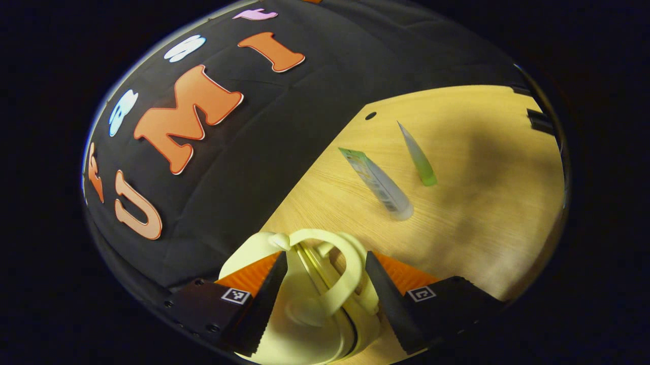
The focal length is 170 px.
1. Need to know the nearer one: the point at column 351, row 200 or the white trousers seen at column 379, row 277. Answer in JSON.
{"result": null}
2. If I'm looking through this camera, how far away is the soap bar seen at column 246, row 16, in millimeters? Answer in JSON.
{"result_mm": null}
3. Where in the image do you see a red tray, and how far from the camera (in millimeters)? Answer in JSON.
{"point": null, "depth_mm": null}
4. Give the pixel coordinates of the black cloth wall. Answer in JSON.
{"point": [284, 126]}
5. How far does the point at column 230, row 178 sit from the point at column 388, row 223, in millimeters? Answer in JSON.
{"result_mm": 573}
